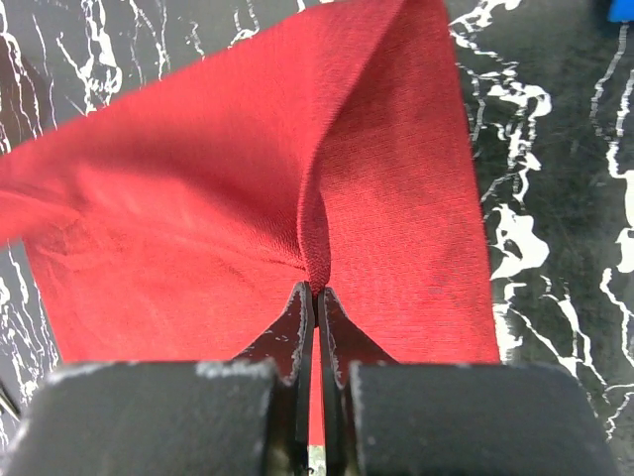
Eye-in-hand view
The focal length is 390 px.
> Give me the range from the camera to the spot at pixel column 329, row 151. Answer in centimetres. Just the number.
24.8
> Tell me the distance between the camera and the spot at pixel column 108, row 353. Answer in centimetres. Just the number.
42.1
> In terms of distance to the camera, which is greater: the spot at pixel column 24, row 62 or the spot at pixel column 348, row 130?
spot at pixel column 24, row 62
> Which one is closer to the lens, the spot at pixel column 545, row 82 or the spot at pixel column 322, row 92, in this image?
spot at pixel column 545, row 82
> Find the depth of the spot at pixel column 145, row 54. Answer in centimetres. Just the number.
31.2
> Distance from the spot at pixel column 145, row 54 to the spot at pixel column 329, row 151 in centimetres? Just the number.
18.7
